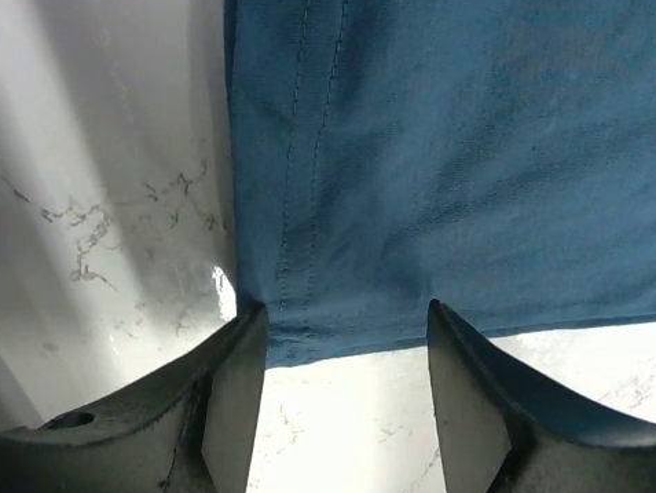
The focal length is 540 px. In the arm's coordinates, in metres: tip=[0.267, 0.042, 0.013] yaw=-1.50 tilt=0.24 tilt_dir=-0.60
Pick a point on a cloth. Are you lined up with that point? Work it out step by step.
Cloth: at (512, 119)
Going straight down, the gripper lands at: (341, 302)
Gap right in the picture ~ 0.040 m
Gap up in the picture ~ 0.053 m
Picture right, in the arm's axes = (cos(yaw), sin(yaw)) = (cos(-1.50), sin(-1.50)) = (0.071, -0.997)
Picture up, in the arm's axes = (-sin(yaw), cos(yaw)) = (0.997, 0.071)
Move = gap right * picture right + gap up * picture up = 0.040 * (0.071, -0.997) + 0.053 * (0.997, 0.071) = (0.056, -0.036) m
New position = tip + move = (0.267, 0.042) + (0.056, -0.036) = (0.323, 0.006) m
Length of the move = sqrt(0.056**2 + (-0.036)**2) = 0.067 m
Lined up (within 0.02 m)? 0.067 >= 0.02, so no
